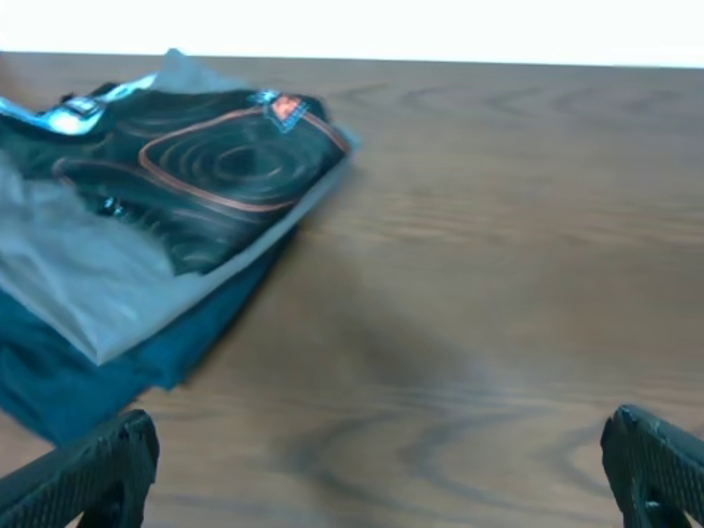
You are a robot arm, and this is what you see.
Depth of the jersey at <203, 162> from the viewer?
38.2 cm from the camera.
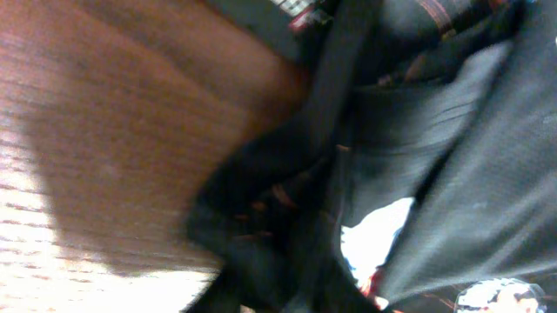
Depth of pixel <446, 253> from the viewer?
12.6 cm from the camera.
